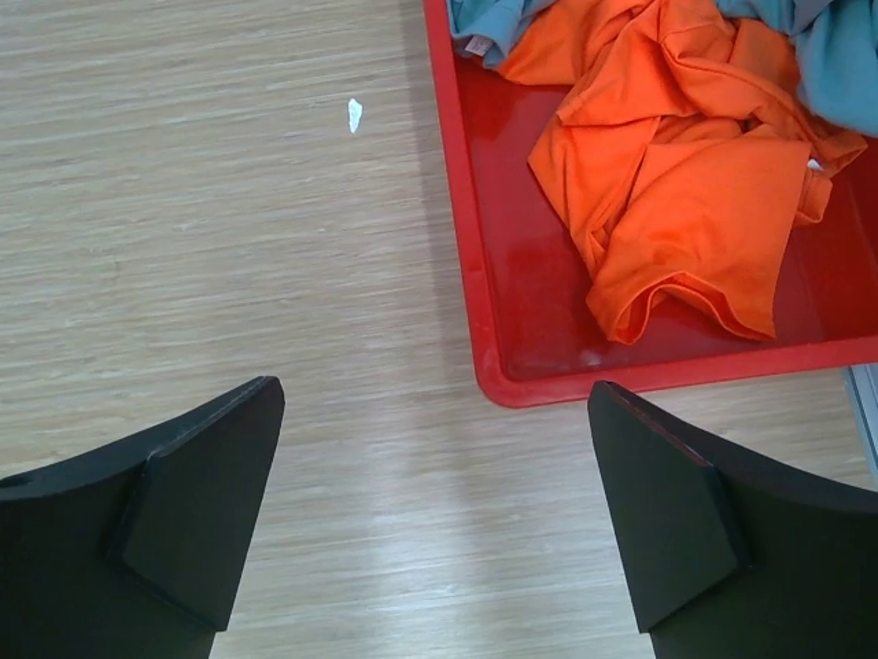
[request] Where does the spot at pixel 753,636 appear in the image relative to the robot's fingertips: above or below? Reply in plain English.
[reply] In the image, the spot at pixel 753,636 is below the robot's fingertips.
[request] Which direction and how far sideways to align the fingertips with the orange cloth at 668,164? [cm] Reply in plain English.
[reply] The lateral offset of the orange cloth at 668,164 from the gripper fingertips is 15.1 centimetres right.
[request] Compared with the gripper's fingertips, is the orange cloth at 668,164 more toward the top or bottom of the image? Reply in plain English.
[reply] The orange cloth at 668,164 is nearer the top of the image than the gripper's fingertips.
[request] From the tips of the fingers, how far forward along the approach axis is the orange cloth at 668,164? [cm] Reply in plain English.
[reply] In the gripper's forward direction, the gap from the tips to the orange cloth at 668,164 measures 22.6 centimetres.
